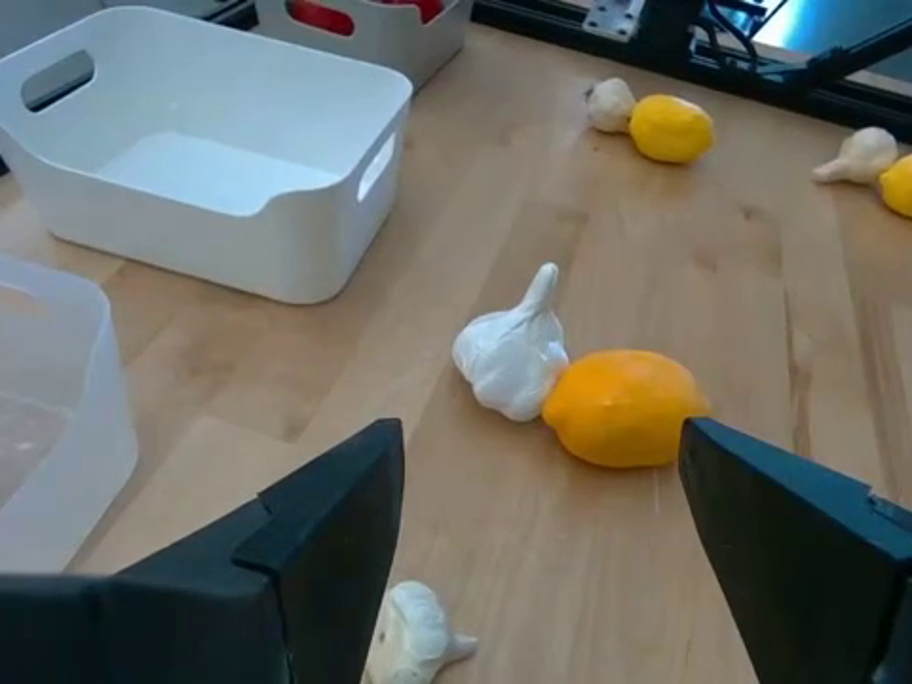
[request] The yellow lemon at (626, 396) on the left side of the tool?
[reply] no
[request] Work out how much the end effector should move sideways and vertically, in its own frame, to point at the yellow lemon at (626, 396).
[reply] right by 5.1 cm; down by 5.6 cm
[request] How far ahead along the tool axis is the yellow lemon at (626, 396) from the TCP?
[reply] 14.9 cm
